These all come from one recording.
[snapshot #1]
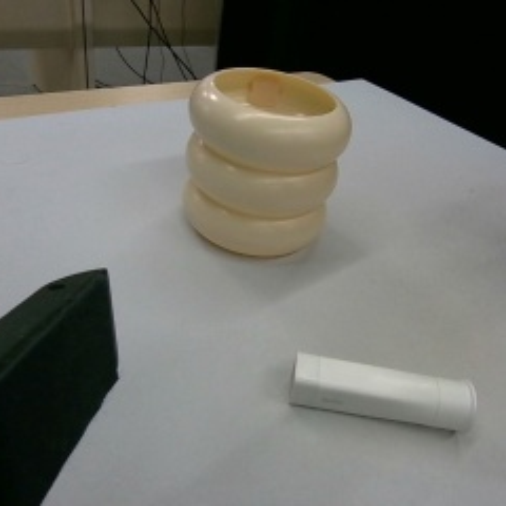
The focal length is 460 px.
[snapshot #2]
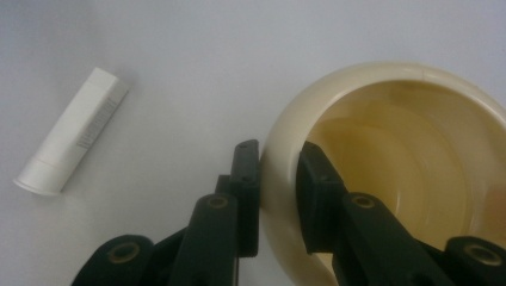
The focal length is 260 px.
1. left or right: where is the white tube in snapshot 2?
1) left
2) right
1) left
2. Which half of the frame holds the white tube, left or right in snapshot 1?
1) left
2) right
2) right
